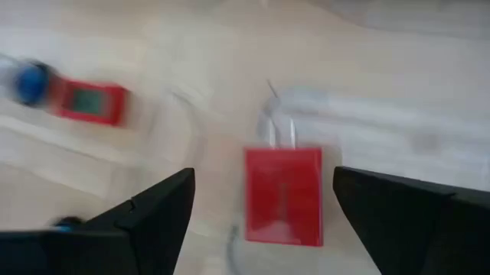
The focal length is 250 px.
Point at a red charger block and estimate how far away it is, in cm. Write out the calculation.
Location: (283, 171)
Edge pixels: (283, 148), (284, 242)
Apparent span = √((284 − 283)² + (242 − 148)²) = 94 px
Physical span ≈ 5.3 cm
Distance = focal length × physical span / apparent span = 250 × 5.3 / 94 = 14.1 cm
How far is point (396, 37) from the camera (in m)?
0.166
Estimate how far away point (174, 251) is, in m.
0.084
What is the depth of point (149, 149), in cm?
20.5
